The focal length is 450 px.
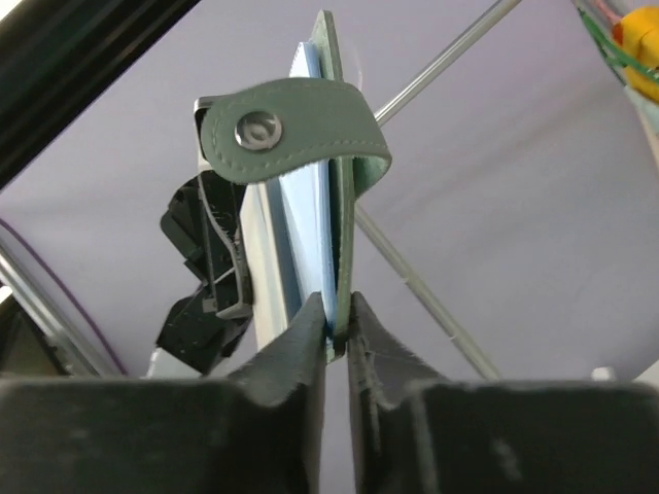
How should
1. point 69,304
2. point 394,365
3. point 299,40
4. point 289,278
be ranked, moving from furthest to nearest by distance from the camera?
point 69,304, point 299,40, point 289,278, point 394,365

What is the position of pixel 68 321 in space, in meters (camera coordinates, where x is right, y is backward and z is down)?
(-0.449, -0.773, 0.129)

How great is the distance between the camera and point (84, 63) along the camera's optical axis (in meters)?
2.472

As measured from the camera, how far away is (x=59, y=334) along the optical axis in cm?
76.0

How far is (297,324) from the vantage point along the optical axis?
0.110 m

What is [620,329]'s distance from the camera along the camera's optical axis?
0.701 metres

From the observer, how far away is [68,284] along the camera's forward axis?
78.7 cm

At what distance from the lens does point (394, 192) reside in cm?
73.0

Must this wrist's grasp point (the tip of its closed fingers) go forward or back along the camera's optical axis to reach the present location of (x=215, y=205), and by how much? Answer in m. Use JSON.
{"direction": "forward", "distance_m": 0.139}

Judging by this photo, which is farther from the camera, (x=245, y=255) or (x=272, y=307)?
(x=245, y=255)

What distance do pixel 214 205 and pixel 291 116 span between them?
0.190m

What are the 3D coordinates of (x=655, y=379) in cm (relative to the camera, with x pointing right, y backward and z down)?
(47.8, -63.3, 19.4)

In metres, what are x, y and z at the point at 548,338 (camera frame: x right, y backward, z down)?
(0.357, -0.714, 0.149)

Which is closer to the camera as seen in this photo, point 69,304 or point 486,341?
point 486,341

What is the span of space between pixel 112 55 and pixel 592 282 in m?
2.764

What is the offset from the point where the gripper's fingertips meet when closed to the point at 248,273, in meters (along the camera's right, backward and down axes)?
(-0.045, -0.088, -0.003)

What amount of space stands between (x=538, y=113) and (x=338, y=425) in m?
0.608

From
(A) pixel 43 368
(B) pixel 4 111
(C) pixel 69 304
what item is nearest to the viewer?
(A) pixel 43 368

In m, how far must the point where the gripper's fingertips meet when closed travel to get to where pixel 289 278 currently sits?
0.035

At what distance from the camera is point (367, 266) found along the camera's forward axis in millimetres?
739

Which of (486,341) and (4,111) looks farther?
(4,111)

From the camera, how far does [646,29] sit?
422 millimetres

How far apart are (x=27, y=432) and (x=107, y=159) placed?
83.6 centimetres

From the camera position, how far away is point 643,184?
692 millimetres

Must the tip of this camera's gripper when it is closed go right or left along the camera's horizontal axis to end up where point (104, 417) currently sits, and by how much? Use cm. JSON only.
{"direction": "left", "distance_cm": 1.9}

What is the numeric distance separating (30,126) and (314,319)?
2.871 metres
